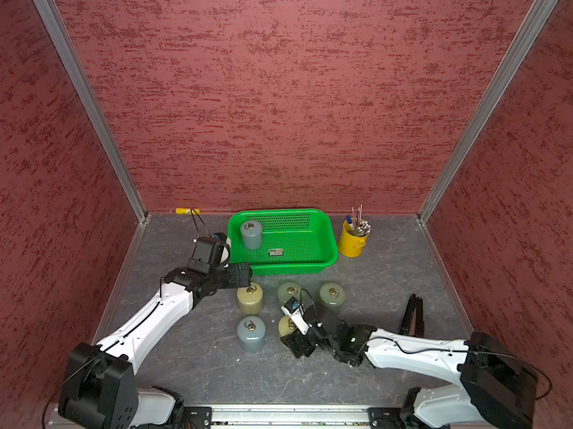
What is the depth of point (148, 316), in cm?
50.2
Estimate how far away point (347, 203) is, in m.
1.234
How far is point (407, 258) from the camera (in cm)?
110.3
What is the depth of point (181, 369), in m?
0.841
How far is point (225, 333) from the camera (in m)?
0.910
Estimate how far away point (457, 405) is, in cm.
53.0
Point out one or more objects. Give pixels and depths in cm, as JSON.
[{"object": "green plastic basket", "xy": [295, 241], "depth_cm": 114.4}, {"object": "black stapler", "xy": [413, 325], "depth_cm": 91.5}, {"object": "yellow metal pencil bucket", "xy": [351, 245], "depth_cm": 104.8}]
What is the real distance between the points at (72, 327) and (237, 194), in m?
0.706
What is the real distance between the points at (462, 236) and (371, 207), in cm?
34.7
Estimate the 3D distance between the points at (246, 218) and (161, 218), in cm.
38.5
